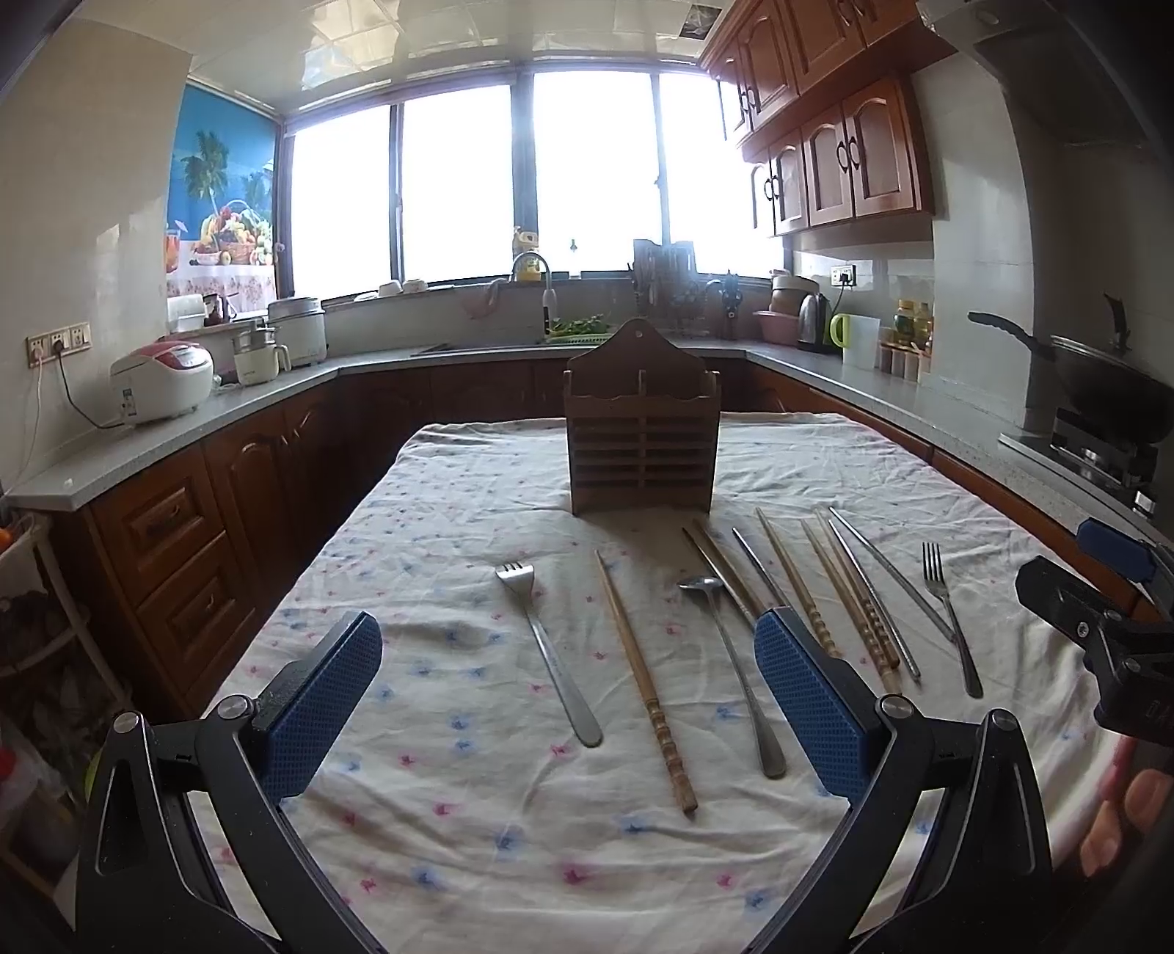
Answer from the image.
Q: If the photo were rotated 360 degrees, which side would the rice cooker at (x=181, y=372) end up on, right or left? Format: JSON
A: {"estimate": "left"}
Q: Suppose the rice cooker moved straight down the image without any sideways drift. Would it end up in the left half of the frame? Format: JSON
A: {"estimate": "yes"}
